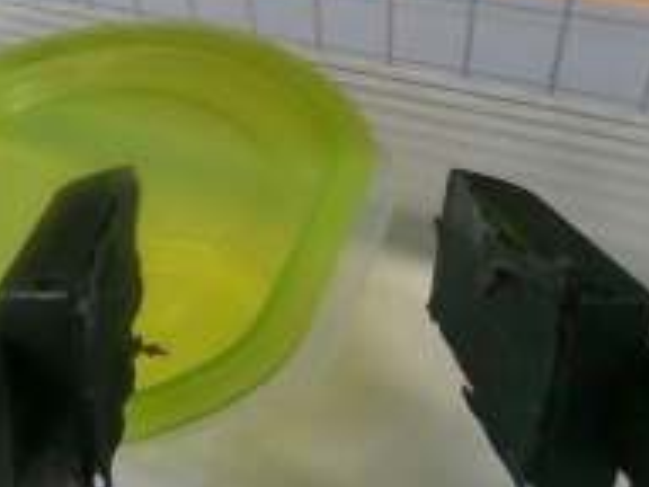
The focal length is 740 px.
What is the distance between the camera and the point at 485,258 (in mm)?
92

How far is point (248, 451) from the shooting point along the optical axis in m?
0.17

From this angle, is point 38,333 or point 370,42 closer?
point 38,333

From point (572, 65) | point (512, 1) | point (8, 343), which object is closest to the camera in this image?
point (8, 343)

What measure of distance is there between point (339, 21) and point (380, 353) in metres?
0.14

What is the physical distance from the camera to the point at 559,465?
82mm

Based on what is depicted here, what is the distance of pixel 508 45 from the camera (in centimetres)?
24.9

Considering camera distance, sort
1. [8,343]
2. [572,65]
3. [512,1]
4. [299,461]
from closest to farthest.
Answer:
[8,343]
[299,461]
[572,65]
[512,1]

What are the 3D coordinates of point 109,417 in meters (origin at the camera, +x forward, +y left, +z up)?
(0.083, 0.025, -0.020)

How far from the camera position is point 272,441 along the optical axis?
0.550 ft

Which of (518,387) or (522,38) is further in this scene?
(522,38)

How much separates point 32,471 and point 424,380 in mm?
113

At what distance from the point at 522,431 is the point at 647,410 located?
1.4cm

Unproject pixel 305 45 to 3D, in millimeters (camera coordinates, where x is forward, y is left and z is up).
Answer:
(258, 7, 70)

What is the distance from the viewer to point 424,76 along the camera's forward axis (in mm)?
244

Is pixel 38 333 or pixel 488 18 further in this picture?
pixel 488 18

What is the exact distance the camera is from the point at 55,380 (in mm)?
72

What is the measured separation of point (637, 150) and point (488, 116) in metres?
0.04

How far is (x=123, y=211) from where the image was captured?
0.303 feet

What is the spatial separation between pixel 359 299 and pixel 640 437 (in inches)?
4.54

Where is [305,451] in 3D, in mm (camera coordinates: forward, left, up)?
(166, 5, -46)

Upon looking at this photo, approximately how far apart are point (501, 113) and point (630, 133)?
0.04 metres

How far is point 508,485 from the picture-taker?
0.16 meters
